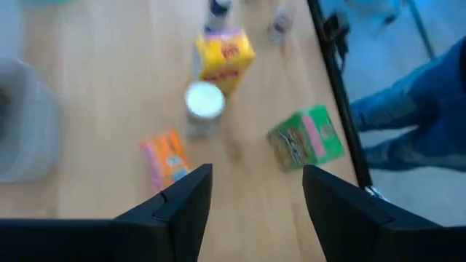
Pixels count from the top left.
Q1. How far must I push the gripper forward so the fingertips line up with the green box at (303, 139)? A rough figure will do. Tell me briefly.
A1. Roughly 7in ahead of the tips.

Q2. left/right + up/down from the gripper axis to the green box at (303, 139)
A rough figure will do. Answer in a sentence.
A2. Shift 3in right and 2in down.

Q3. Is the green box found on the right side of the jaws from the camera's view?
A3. Yep

